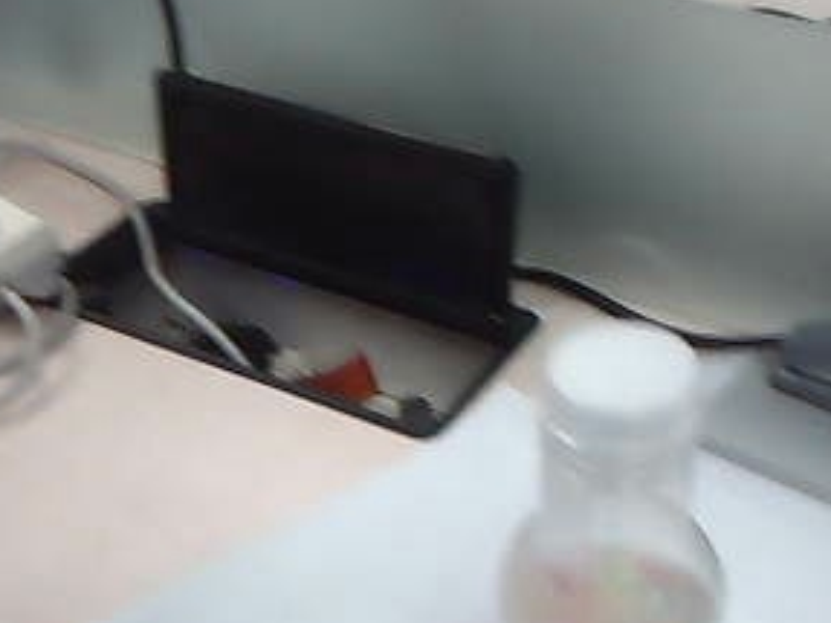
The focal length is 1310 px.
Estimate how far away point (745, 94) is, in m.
0.592
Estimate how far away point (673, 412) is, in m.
0.312
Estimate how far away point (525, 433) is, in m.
0.610
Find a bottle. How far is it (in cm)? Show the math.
Location: (615, 572)
Edges: (504, 609), (718, 613)
Size in pixels = √((718 − 504)² + (613 − 609)²) = 214 px
Actual size ≈ 5.8 cm
Depth = focal length × actual size ÷ size in pixels = 1310 × 5.8 ÷ 214 = 35.5 cm
